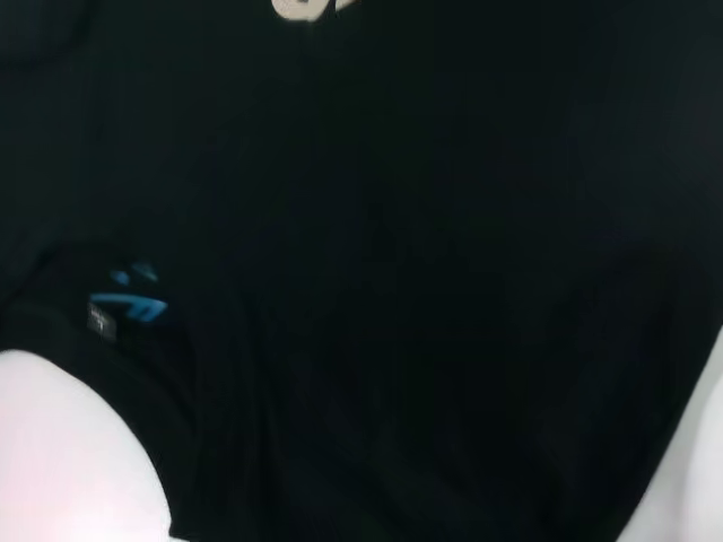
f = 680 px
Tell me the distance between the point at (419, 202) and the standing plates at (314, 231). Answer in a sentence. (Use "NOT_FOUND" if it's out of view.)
NOT_FOUND
